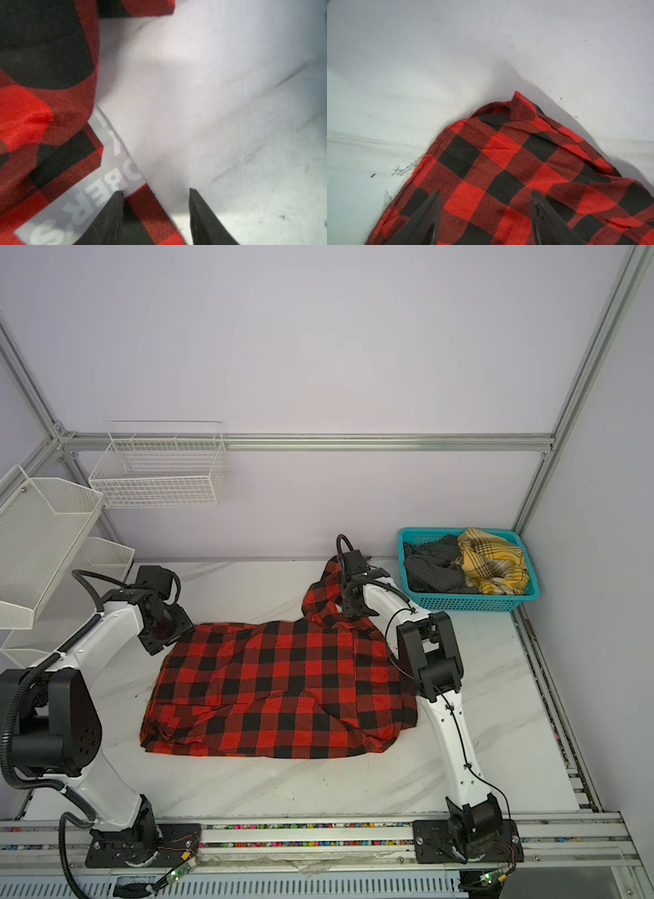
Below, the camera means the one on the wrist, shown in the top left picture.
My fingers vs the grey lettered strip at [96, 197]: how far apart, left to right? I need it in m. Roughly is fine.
Close to 0.04 m left.
